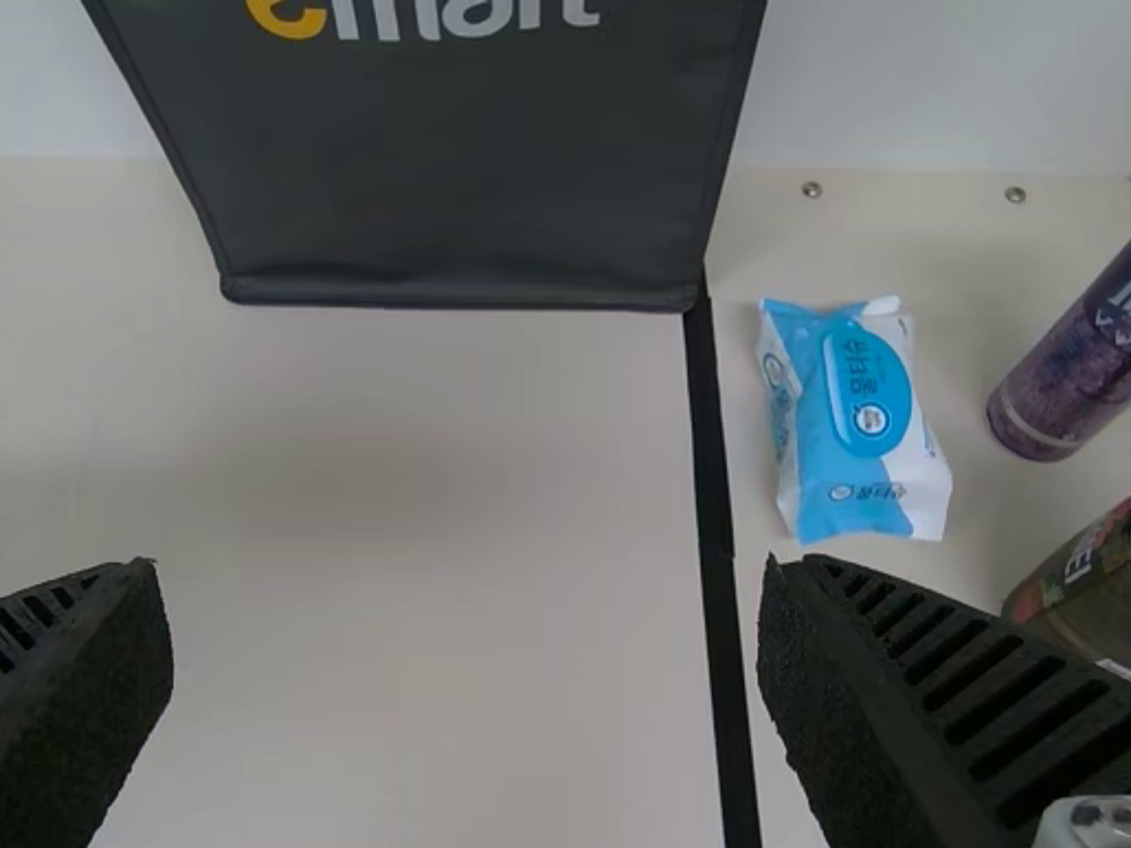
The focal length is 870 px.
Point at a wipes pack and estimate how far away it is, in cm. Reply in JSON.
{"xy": [864, 466], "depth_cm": 44.0}
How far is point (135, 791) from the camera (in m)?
0.417
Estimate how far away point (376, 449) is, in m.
0.499
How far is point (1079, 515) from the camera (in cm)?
48.8
